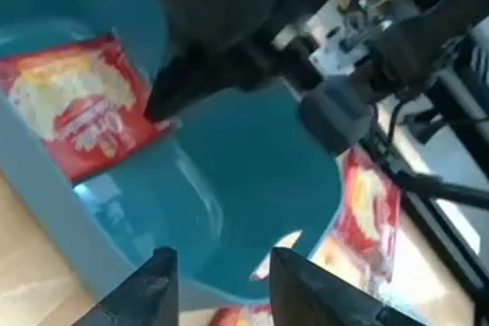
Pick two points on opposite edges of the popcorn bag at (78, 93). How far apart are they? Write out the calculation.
Real size ≈ 9.9 cm
Edges: (48, 50), (125, 157)
Apparent size = √((125 − 48)² + (157 − 50)²) = 132 px
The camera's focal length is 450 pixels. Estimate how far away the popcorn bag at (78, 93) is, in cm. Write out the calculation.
Distance = focal length × real size ÷ apparent size = 450 × 9.9 ÷ 132 = 33.8 cm
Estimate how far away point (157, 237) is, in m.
0.353
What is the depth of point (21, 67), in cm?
31.7
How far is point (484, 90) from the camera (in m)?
0.865
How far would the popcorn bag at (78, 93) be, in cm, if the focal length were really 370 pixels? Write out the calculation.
Distance = focal length × real size ÷ apparent size = 370 × 9.9 ÷ 132 = 27.8 cm
